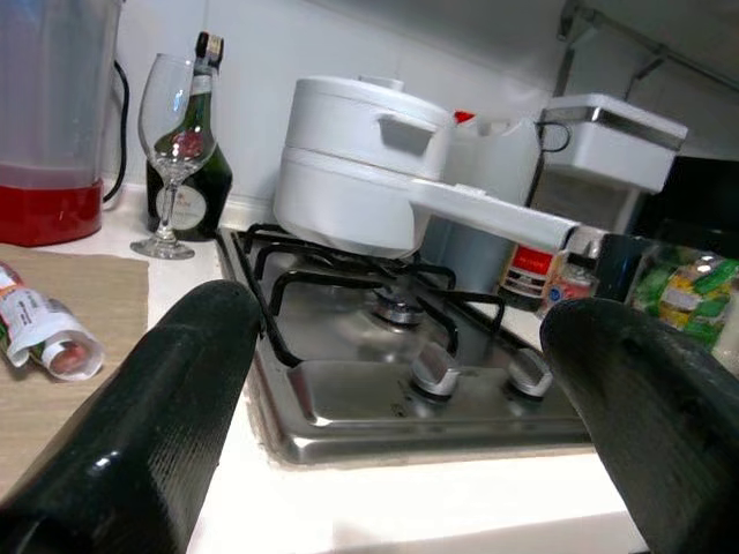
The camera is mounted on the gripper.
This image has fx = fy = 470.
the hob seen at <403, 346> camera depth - 357 mm
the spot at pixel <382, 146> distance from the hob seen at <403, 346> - 217 mm
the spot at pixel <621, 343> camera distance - 75 mm
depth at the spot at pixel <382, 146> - 469 mm
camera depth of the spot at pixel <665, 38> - 834 mm
